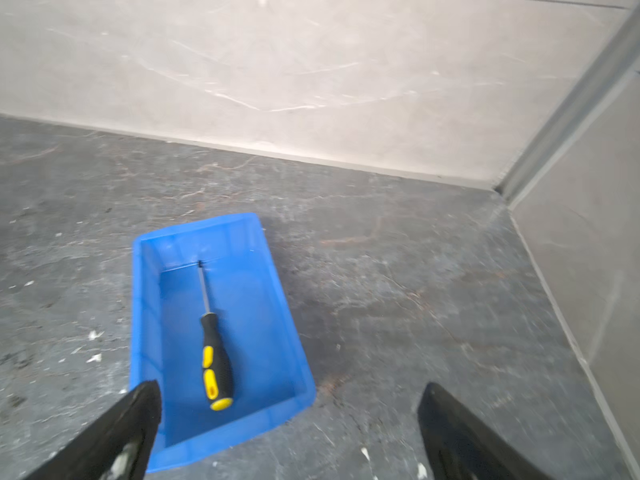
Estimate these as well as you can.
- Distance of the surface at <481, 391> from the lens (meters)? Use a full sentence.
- The surface at <481, 391> has a depth from the camera of 0.285 meters.
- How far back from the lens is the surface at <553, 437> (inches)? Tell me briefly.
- The depth of the surface at <553, 437> is 10.7 inches.
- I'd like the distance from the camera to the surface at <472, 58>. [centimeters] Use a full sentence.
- The camera is separated from the surface at <472, 58> by 38.3 centimeters.
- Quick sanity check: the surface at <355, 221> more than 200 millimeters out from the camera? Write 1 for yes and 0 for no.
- 1
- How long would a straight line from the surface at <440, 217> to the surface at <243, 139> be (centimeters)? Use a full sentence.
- A straight line from the surface at <440, 217> to the surface at <243, 139> would be 35.9 centimeters long.
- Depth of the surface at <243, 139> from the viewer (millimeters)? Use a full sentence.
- The surface at <243, 139> lies at roughly 486 millimeters from the camera.
